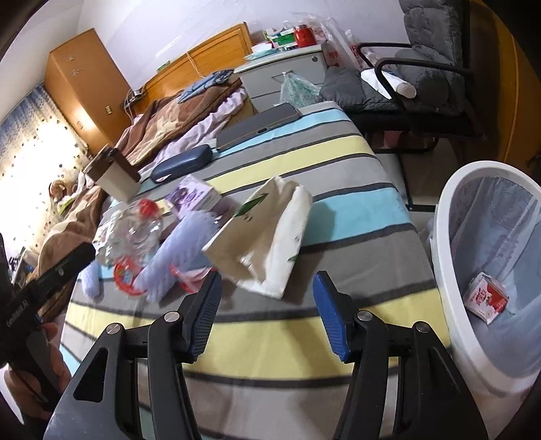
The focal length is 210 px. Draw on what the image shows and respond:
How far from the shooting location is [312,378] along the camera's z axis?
104 mm

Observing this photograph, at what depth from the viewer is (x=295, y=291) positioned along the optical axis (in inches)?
5.80

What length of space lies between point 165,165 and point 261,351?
360mm

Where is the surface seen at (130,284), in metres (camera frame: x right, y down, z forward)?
(-0.153, 0.067, 0.194)

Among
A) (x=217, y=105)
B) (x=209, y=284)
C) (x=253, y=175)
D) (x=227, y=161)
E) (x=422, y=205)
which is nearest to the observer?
(x=209, y=284)

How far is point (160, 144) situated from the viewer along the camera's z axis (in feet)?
2.39

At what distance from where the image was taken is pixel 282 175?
0.23m

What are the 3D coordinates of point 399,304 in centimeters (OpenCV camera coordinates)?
(8.9, 5.2, 11.0)

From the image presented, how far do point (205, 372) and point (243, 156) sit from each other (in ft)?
0.91

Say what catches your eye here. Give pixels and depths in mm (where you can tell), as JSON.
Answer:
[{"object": "crumpled white paper bag", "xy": [266, 233], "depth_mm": 163}, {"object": "white bin", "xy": [453, 294]}, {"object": "small red-and-white carton", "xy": [487, 298]}]

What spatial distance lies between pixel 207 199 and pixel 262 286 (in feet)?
0.38

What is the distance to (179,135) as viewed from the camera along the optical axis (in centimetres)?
74.4

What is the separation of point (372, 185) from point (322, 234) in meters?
0.07

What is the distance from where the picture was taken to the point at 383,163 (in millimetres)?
866

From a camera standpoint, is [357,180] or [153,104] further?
[153,104]

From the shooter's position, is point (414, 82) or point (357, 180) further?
point (414, 82)

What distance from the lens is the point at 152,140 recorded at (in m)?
0.99

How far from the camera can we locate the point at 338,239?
158mm
